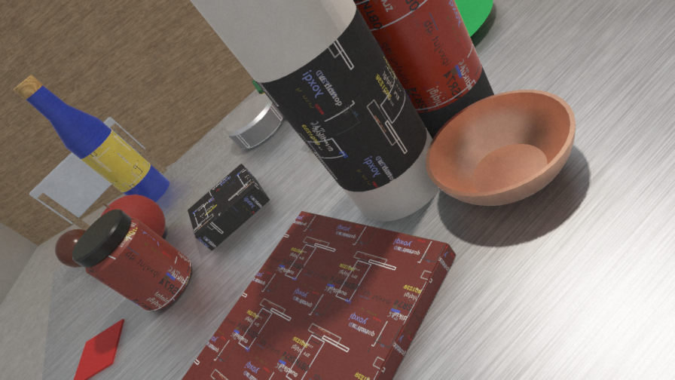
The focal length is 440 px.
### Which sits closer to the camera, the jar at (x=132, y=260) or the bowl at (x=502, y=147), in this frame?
The bowl.

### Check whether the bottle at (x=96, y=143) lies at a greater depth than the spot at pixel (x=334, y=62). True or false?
True.

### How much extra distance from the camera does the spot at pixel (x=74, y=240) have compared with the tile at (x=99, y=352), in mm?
~152 millimeters.

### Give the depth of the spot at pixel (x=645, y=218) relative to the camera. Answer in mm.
~259 millimeters.

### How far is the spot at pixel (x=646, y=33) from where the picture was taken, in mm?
~357 millimeters.

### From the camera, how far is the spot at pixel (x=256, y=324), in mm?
~358 millimeters.

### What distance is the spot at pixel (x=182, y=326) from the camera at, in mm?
~435 millimeters.

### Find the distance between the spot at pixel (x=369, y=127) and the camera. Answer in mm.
~313 millimeters.

